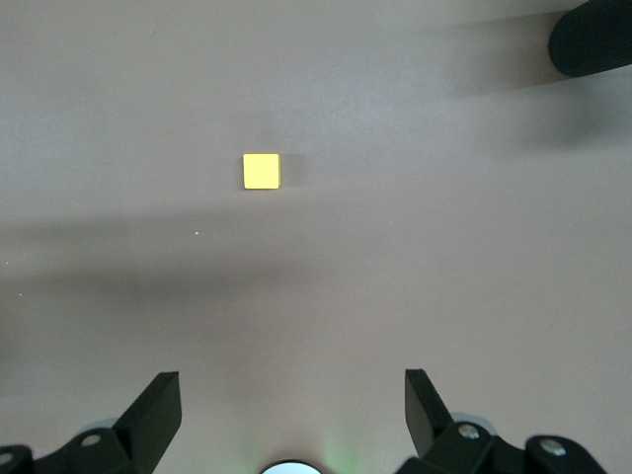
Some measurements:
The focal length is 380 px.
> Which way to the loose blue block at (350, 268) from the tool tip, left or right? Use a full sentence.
This photo doesn't show any loose blue block.
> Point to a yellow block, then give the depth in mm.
(262, 171), 541 mm
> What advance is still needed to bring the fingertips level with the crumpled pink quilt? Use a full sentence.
I'd need a view that shows the crumpled pink quilt, and this one doesn't.
